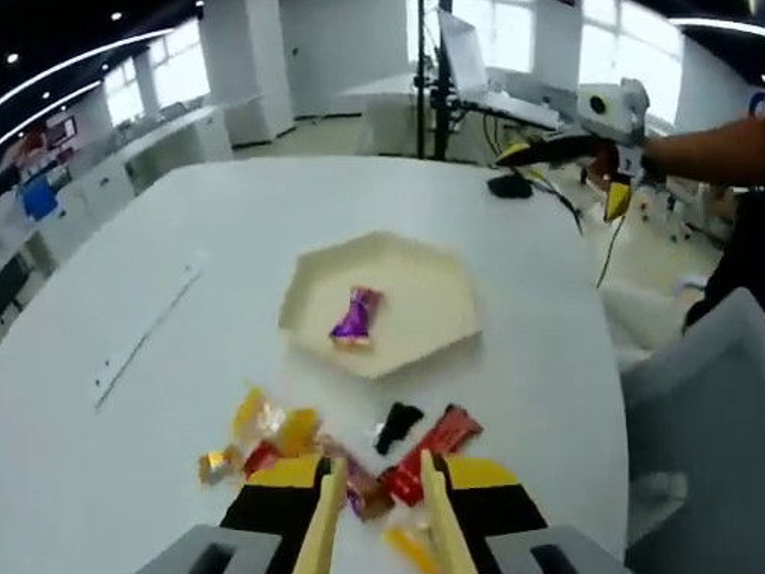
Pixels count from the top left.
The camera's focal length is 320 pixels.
Does the hexagonal tray near x=426, y=313 measure under 100mm across? No
In the image, to move the red wrapper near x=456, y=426 to the hexagonal tray near x=426, y=313, is the direction down or up? Up
